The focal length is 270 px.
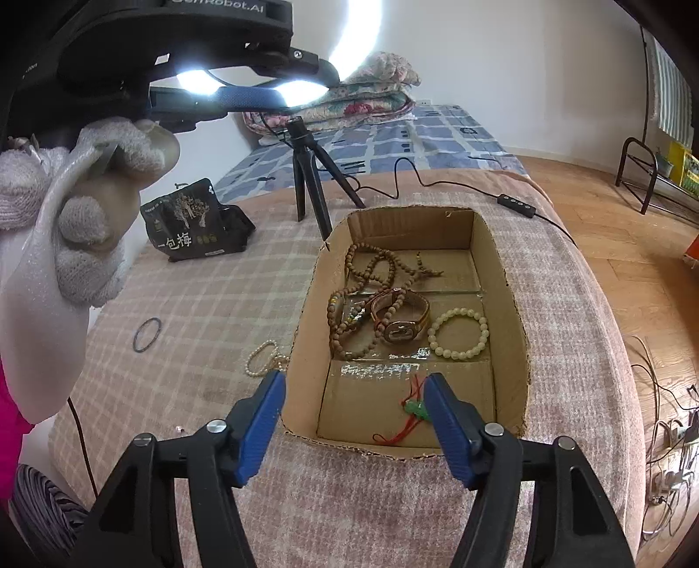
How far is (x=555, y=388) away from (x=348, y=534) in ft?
0.724

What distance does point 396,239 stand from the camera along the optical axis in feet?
1.093

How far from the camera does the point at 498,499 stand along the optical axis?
0.146 feet

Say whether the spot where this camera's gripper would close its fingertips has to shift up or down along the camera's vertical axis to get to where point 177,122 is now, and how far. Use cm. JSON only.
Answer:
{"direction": "up", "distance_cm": 15.3}

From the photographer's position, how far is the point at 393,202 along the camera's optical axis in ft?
1.438

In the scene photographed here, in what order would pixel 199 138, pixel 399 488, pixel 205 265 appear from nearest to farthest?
1. pixel 399 488
2. pixel 205 265
3. pixel 199 138

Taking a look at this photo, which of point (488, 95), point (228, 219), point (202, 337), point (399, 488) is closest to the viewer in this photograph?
point (399, 488)

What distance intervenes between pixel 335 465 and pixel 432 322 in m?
0.164

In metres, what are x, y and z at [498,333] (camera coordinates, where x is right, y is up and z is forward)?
(0.132, -0.027, 0.215)

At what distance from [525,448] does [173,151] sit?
17.6cm

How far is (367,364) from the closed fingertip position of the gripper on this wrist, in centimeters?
12.1

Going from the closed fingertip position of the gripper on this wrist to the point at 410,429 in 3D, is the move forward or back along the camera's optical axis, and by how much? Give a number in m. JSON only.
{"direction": "forward", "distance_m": 0.070}

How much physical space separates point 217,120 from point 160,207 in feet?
2.359

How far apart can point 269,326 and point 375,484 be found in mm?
212

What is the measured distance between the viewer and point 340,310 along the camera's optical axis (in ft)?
0.940

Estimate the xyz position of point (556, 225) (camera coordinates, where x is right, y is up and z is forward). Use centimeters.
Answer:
(32.2, 12.4, 31.9)

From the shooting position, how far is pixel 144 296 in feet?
1.410

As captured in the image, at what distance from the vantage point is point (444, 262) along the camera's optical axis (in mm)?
309

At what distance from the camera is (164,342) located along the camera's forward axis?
333mm

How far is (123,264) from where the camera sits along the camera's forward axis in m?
0.523

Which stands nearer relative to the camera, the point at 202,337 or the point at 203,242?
the point at 202,337

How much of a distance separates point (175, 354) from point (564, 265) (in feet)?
1.777

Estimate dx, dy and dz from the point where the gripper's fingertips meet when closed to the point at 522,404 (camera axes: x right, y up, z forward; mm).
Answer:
(111, -30, 13)

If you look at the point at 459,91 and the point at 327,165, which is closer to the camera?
the point at 327,165

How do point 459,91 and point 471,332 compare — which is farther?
point 459,91

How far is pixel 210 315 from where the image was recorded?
0.347 metres

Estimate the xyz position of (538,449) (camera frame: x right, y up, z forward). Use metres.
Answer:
(0.061, -0.048, 0.062)
